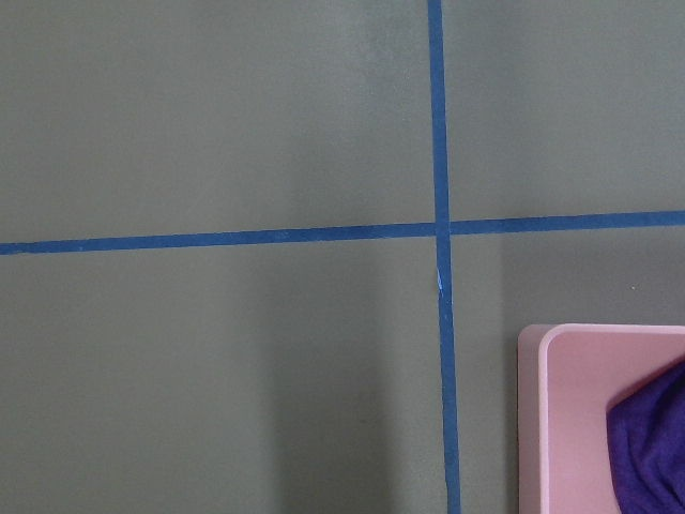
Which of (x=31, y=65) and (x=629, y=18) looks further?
(x=31, y=65)

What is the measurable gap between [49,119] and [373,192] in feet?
0.92

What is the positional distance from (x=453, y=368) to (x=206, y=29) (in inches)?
12.85

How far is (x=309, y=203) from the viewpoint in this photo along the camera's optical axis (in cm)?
37.8

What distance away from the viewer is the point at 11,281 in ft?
1.35

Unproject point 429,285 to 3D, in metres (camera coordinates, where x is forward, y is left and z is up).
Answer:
(0.362, -0.063, -0.022)

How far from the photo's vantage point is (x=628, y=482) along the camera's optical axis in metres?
0.32

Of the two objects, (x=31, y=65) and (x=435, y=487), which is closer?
(x=435, y=487)

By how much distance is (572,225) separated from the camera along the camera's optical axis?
349 millimetres

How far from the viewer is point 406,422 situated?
0.36 meters

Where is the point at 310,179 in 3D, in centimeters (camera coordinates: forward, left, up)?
(37.8, 2.5, 5.8)

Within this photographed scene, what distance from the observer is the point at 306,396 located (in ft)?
1.22

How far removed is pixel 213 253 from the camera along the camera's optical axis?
1.271 feet

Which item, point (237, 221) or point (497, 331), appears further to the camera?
point (237, 221)

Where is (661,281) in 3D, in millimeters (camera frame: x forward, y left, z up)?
(339, -218, -18)

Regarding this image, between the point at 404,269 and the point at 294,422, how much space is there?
14.1 centimetres

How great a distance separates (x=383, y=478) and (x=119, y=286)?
0.25 m

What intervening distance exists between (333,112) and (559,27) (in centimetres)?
17.4

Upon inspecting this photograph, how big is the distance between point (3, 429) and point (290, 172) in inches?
12.56

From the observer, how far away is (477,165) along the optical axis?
1.183 ft

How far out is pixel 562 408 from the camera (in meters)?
0.34
